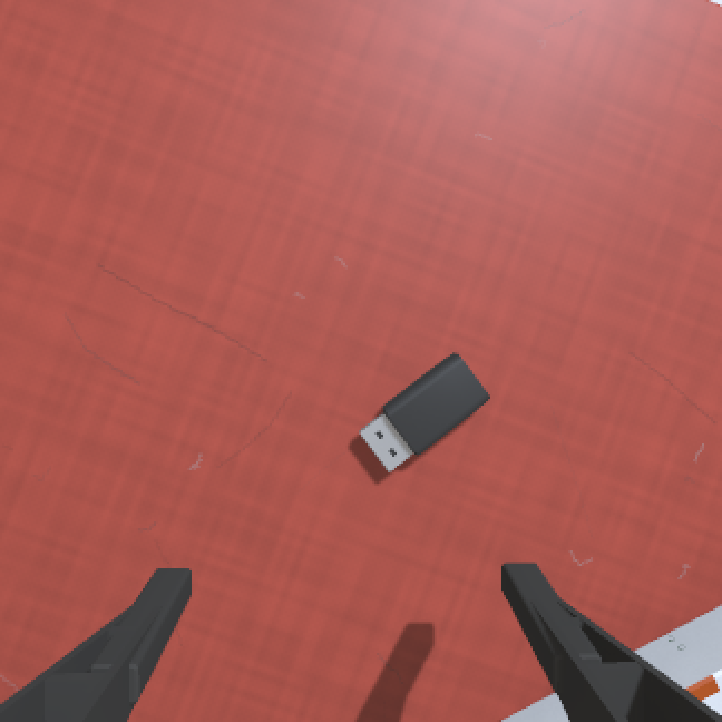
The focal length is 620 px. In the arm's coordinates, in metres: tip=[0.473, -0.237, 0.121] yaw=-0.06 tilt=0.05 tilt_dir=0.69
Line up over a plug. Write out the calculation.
Plug: pixel (424, 411)
Where the gripper would land: (342, 524)
Offset right in the picture ≈ 0.023 m
Offset up in the picture ≈ 0.034 m
Picture right, in the arm's axes = (cos(yaw), sin(yaw)) = (cos(-0.06), sin(-0.06)) = (0.998, -0.060)
Picture up, in the arm's axes = (-sin(yaw), cos(yaw)) = (0.060, 0.998)
Move = offset right * picture right + offset up * picture up = 0.023 * (0.998, -0.060) + 0.034 * (0.060, 0.998) = (0.025, 0.033) m
New position = tip + move = (0.473, -0.237) + (0.025, 0.033) = (0.498, -0.204) m
Length of the move = sqrt(0.025^2 + 0.033^2) = 0.041 m
Lined up before the move (within 0.02 m)? 0.041 >= 0.02, so no
